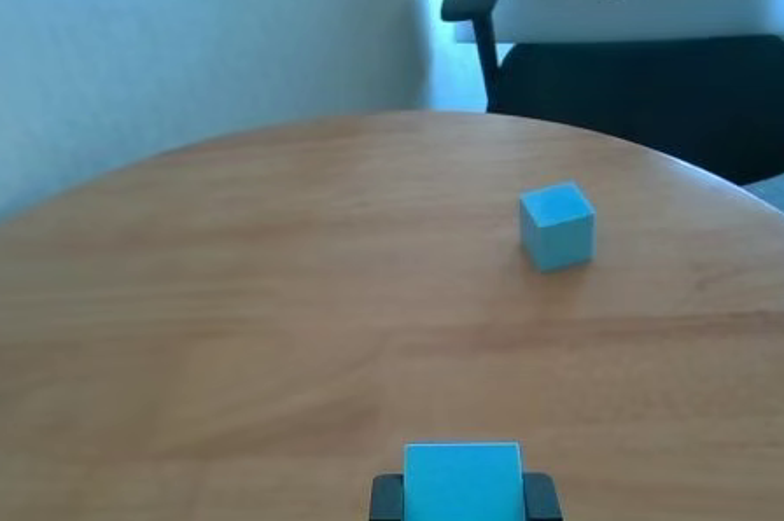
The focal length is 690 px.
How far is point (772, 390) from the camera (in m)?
0.28
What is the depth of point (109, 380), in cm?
34.1
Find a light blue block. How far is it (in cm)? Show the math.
Position in the image: (555, 215)
Edges: (548, 188), (568, 266)
Size in pixels = sqrt((568 - 548)^2 + (266 - 188)^2) = 81 px
True size: about 4.2 cm
Distance from the camera = focal length * true size / size in pixels = 690 * 4.2 / 81 = 35.8 cm
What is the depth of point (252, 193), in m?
0.45
